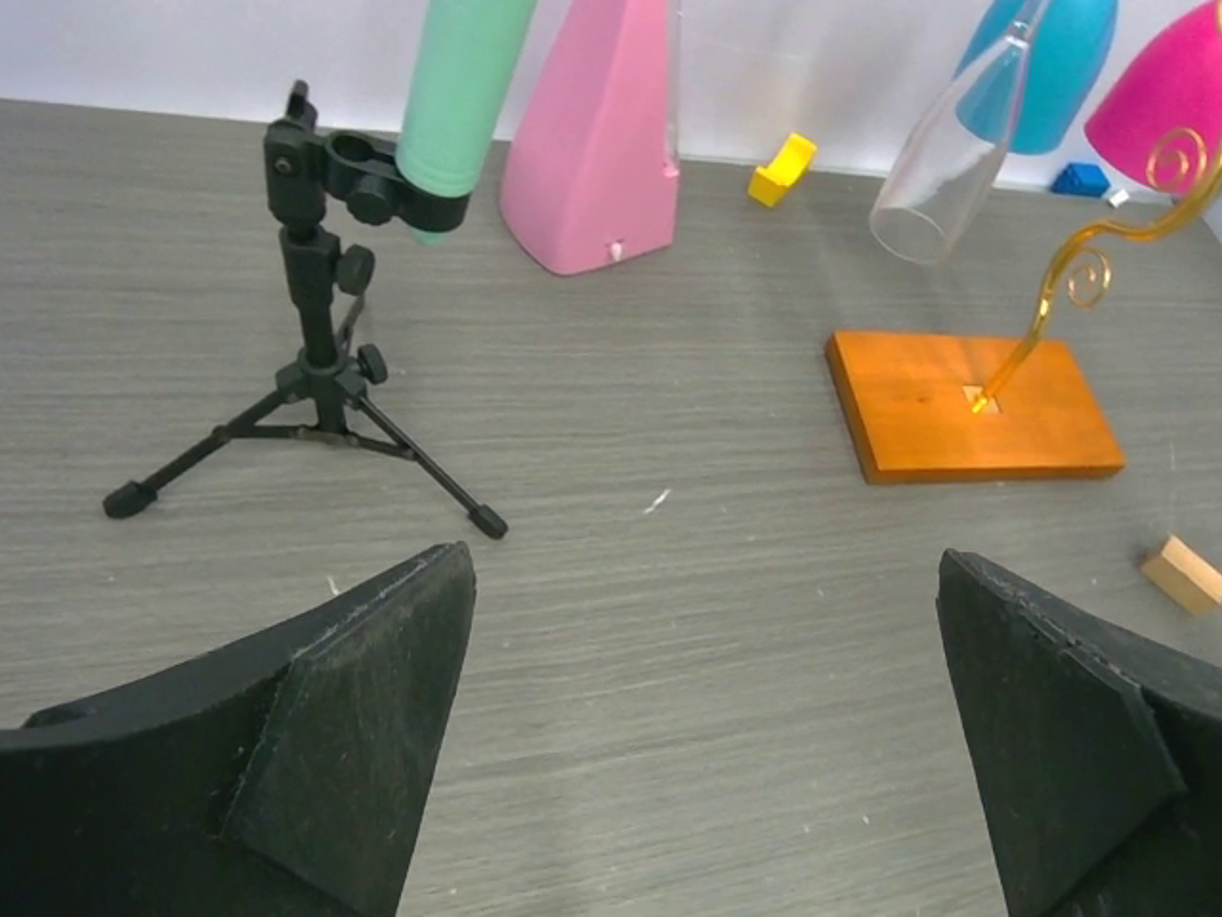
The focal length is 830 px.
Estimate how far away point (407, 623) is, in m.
0.117
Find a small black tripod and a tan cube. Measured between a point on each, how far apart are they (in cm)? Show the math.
Small black tripod: at (344, 163), depth: about 30.8 cm
Tan cube: at (1186, 577), depth: about 56.6 cm
Difference in the image plane: about 50.3 cm
Depth difference = 56.6 - 30.8 = 25.8 cm
Distance = sqrt(difference in the image plane^2 + depth difference^2) = sqrt(50.3^2 + 25.8^2) = 56.5 cm
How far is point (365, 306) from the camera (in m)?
0.528
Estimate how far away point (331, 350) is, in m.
0.405
